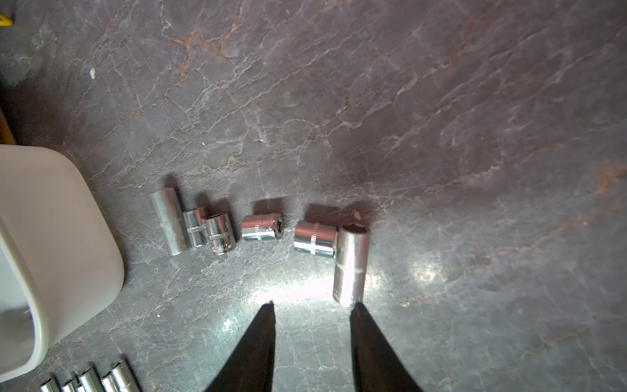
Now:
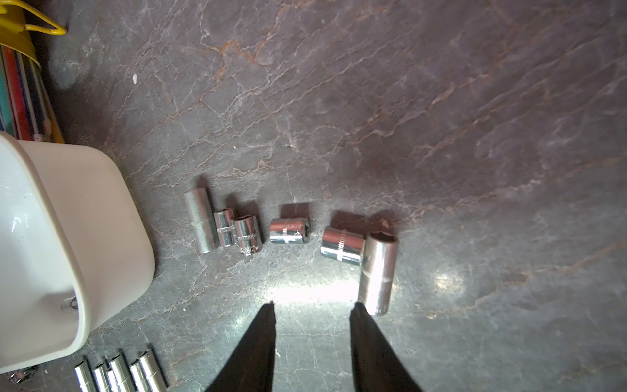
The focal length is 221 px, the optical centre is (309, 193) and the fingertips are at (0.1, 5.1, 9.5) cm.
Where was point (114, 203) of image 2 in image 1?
[74, 208]
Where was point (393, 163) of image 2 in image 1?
[362, 154]
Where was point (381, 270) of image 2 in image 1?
[354, 261]
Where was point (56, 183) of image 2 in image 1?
[2, 188]
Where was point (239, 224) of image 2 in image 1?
[210, 223]
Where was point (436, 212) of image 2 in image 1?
[405, 201]
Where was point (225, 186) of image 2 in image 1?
[195, 184]
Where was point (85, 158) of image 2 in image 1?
[40, 159]
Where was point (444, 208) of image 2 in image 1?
[412, 197]
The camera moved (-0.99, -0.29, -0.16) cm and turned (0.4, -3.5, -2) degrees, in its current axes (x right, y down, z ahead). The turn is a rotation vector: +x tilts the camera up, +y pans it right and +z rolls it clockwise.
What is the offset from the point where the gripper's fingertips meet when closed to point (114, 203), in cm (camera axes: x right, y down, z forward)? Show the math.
Same point in image 1: (74, 208)
Lens distortion: small
Without the rotation = (74, 208) rotated by (-0.4, 3.5, 2) degrees = (101, 201)
Parallax in x = 101 − 114 = -13 px
Pixels from centre = 101 − 309 = -208 px
Depth = (focal length × move right − pixels from centre × move ahead) / parallax = (221 × (-0.99) − (-208) × (-0.16)) / (-13) = (-218.79 − 33.28) / (-13) = -252.07 / (-13) = 19.4 cm
Right of the camera = (x − centre x) × depth / focal length = (114 − 309) × 19.4 / 221 = -17.1 cm
Down from the camera = (y − centre y) × depth / focal length = (203 − 193) × 19.4 / 221 = 0.9 cm
Offset = (right, down, depth) − fingertips = (-17.1, 0.9, 19.4) − (0.1, 5.1, 9.5) = (-17.2, -4.2, 9.9) cm
Would the fingertips close on that exact spot? no
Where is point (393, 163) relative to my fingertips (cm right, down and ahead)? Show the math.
Same point in image 1: (362, 154)
Lens distortion: small
Without the rotation = (362, 154) rotated by (-0.4, 3.5, 2) degrees = (378, 157)
Parallax in x = 378 − 393 = -15 px
Pixels from centre = 378 − 309 = 69 px
Depth = (focal length × move right − pixels from centre × move ahead) / parallax = (221 × (-0.99) − 69 × (-0.16)) / (-15) = (-218.79 − (-11.04)) / (-15) = -207.75 / (-15) = 13.8 cm
Right of the camera = (x − centre x) × depth / focal length = (393 − 309) × 13.8 / 221 = 5.2 cm
Down from the camera = (y − centre y) × depth / focal length = (163 − 193) × 13.8 / 221 = -1.9 cm
Offset = (right, down, depth) − fingertips = (5.2, -1.9, 13.8) − (0.1, 5.1, 9.5) = (5.1, -7.0, 4.3) cm
Would the fingertips close on that exact spot? no
